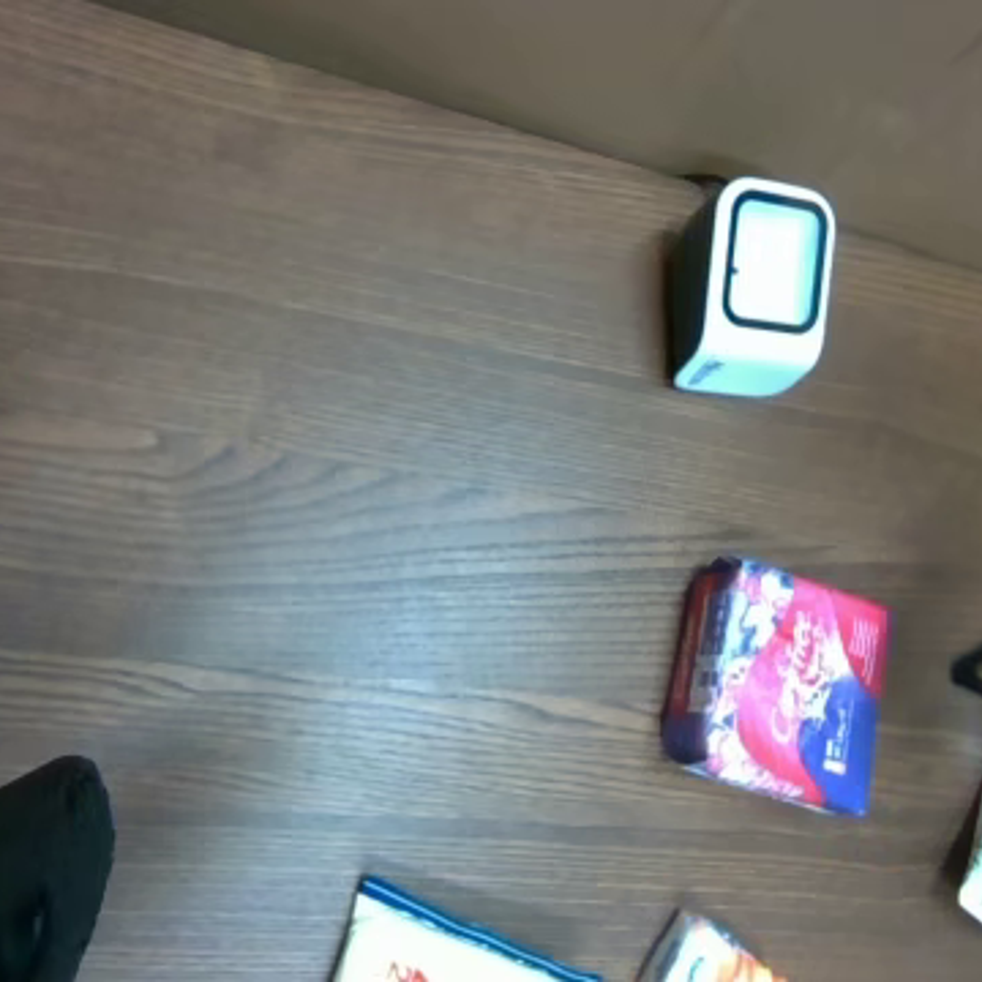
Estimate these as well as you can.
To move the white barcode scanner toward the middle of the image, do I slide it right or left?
left
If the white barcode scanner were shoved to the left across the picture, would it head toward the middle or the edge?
the middle
